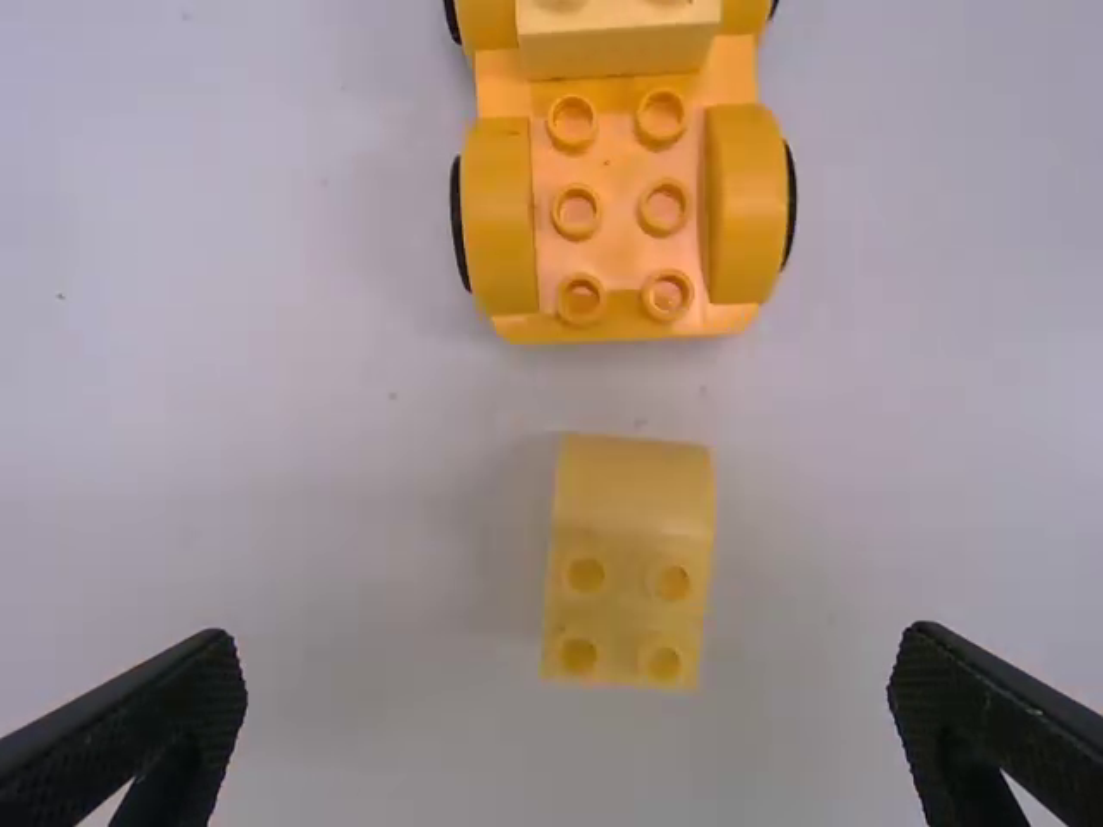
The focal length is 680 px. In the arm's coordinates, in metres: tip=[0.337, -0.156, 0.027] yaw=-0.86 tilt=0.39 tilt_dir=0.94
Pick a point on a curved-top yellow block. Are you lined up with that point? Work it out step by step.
Curved-top yellow block: pixel (628, 559)
Going straight down, the gripper lands at: (587, 580)
Offset right in the image ≈ 0.008 m
Offset up in the image ≈ 0.005 m
Image right, in the arm's axes = (cos(yaw), sin(yaw)) = (cos(-0.86), sin(-0.86)) = (0.652, -0.758)
Image up, in the arm's axes = (-sin(yaw), cos(yaw)) = (0.758, 0.652)
Move = offset right × image right + offset up × image up = 0.008 × (0.652, -0.758) + 0.005 × (0.758, 0.652) = (0.009, -0.003) m
New position = tip + move = (0.337, -0.156) + (0.009, -0.003) = (0.346, -0.159) m
Distance to move = √(0.009² + (-0.003)²) = 0.009 m
Lined up (within 0.02 m)? 0.009 < 0.02, so yes
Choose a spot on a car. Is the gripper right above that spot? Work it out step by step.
Car: pixel (621, 224)
Going straight down, the gripper lands at: (587, 580)
Offset right in the image ≈ 0.006 m
Offset up in the image ≈ 0.069 m
Image right, in the arm's axes = (cos(yaw), sin(yaw)) = (cos(-0.86), sin(-0.86)) = (0.652, -0.758)
Image up, in the arm's axes = (-sin(yaw), cos(yaw)) = (0.758, 0.652)
Move = offset right × image right + offset up × image up = 0.006 × (0.652, -0.758) + 0.069 × (0.758, 0.652) = (0.056, 0.040) m
New position = tip + move = (0.337, -0.156) + (0.056, 0.040) = (0.393, -0.116) m
Distance to move = √(0.056² + 0.040²) = 0.069 m
Lined up (within 0.02 m)? 0.069 ≥ 0.02, so no
